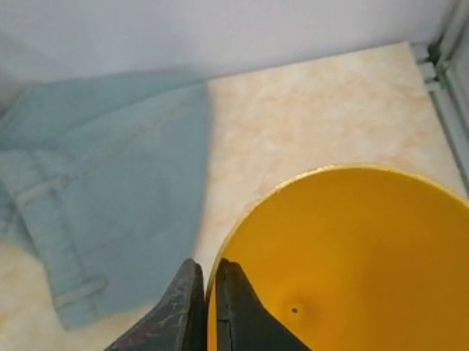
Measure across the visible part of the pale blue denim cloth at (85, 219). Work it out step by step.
Physical size ≈ 28.0 cm
Endpoints: (78, 324), (96, 81)
Apparent size = √((96 − 78)² + (324 − 81)²) = 244 px
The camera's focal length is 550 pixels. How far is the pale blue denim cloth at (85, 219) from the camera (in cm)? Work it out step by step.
Depth = focal length × physical size ÷ apparent size = 550 × 28.0 ÷ 244 = 63.1 cm
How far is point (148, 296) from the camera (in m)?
0.567
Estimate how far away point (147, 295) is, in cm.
56.7
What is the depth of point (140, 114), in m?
0.617
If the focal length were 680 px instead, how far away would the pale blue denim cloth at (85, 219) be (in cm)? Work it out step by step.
Depth = focal length × physical size ÷ apparent size = 680 × 28.0 ÷ 244 = 78.0 cm
